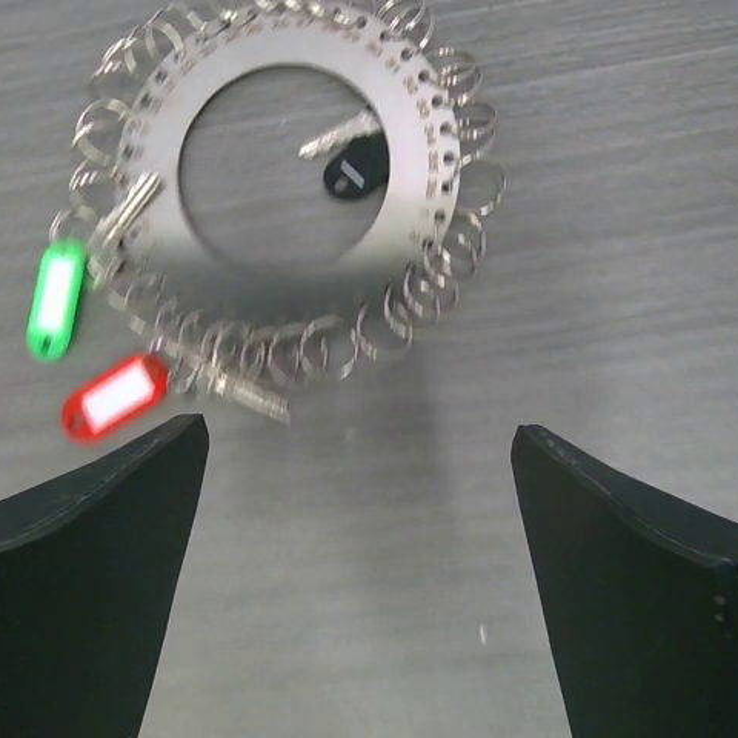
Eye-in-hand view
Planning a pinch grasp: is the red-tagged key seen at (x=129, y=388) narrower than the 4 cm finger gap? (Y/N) Y.
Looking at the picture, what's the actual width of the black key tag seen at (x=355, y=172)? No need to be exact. Roughly 2 cm.
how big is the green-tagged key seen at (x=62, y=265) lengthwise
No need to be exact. It measures roughly 5 cm.
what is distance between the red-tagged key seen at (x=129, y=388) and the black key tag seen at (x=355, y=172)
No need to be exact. 12 cm
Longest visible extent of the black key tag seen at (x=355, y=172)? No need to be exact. Estimated 3 cm.
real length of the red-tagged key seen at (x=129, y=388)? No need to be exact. It's about 5 cm long.
